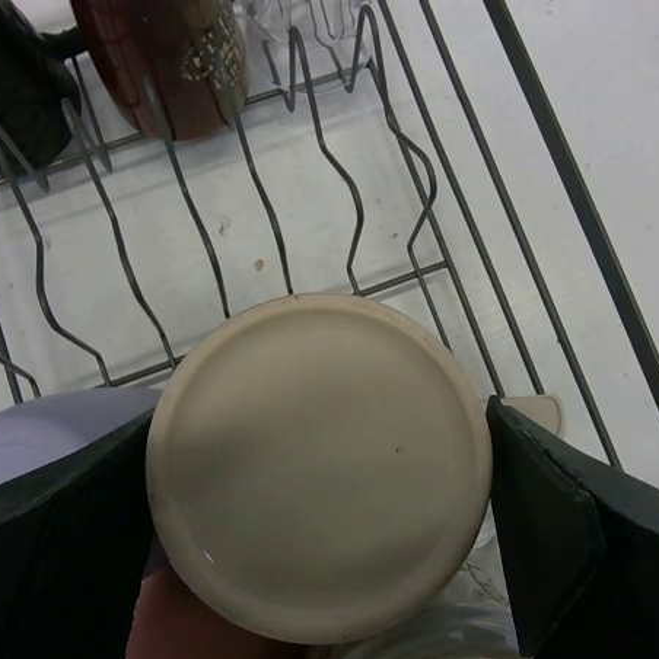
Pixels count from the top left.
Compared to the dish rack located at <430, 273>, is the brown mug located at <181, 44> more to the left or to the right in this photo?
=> left
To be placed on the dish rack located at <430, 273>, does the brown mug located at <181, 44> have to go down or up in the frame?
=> down
